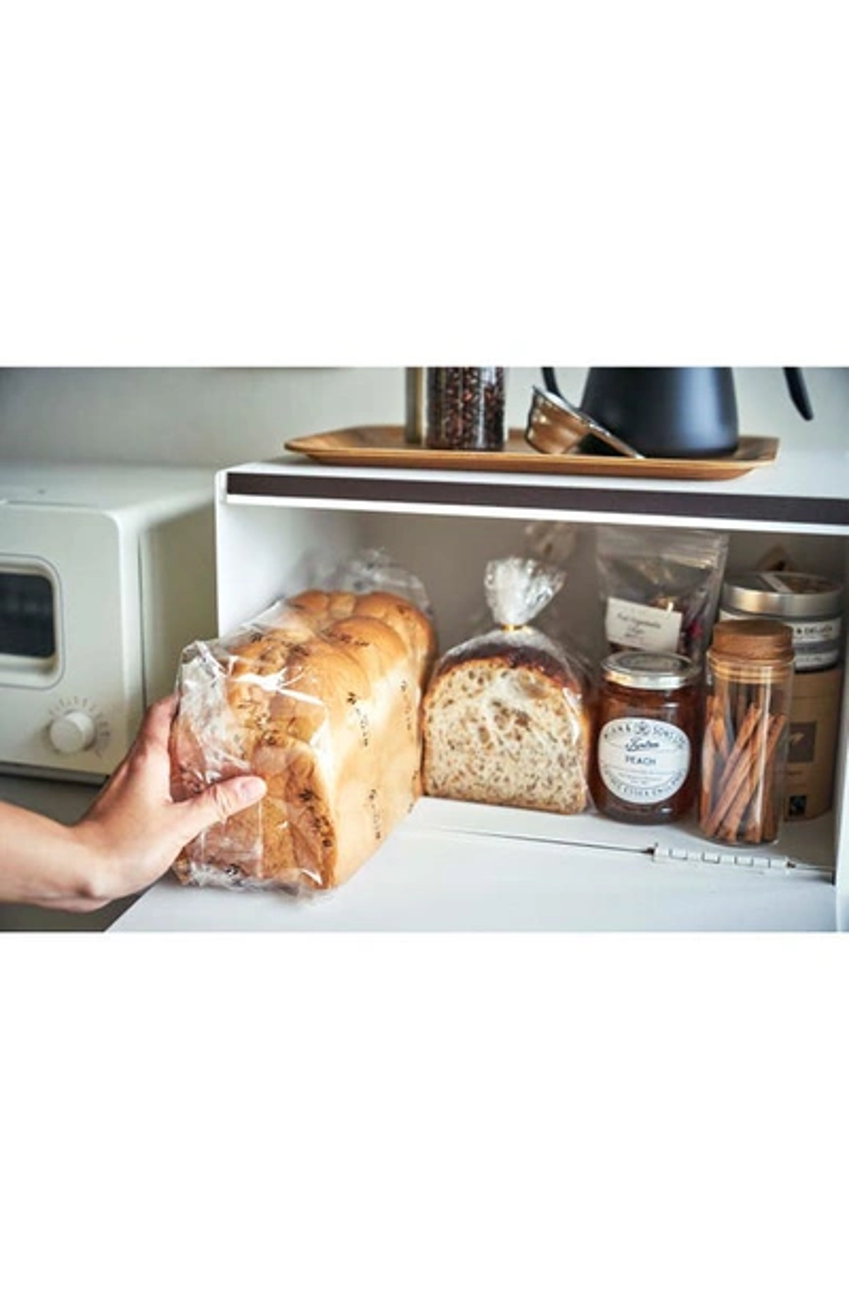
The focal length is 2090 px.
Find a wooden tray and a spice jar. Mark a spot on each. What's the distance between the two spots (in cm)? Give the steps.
Wooden tray: at (514, 455), depth ≈ 141.3 cm
Spice jar: at (809, 675), depth ≈ 146.0 cm
Difference in the image plane ≈ 25.7 cm
Depth difference = 146.0 − 141.3 = 4.7 cm
Distance = √(difference in the image plane² + depth difference²) = √(25.7² + 4.7²) = 26.1 cm
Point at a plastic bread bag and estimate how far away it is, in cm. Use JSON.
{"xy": [306, 731], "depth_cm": 133.9}
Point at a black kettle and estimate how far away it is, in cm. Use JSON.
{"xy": [669, 408], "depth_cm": 143.3}
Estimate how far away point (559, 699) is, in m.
1.449
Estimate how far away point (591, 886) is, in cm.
137.4
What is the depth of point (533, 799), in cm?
148.7
